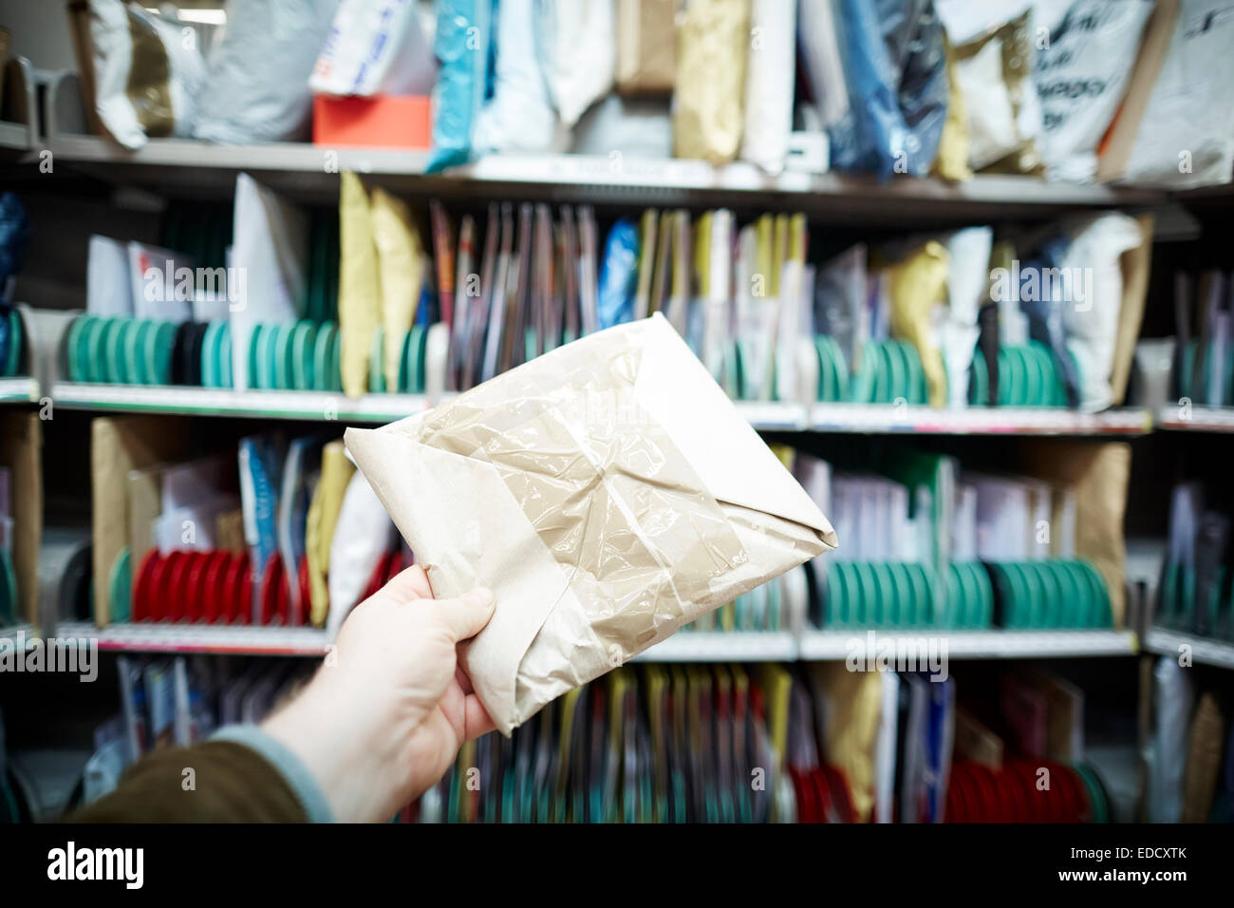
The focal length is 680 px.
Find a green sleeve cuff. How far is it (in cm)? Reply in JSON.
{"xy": [283, 767], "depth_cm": 40.7}
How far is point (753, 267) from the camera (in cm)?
69.0
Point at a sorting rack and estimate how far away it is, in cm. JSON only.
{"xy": [591, 184], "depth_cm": 68.1}
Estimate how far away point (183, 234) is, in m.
0.814
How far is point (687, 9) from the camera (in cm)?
65.7
